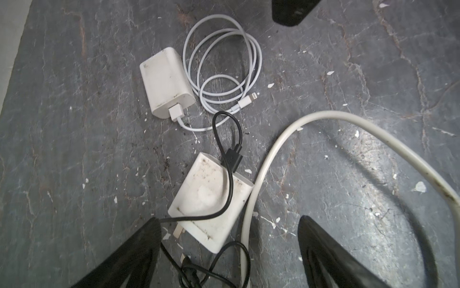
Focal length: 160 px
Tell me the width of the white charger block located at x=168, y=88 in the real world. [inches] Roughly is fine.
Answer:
2 inches
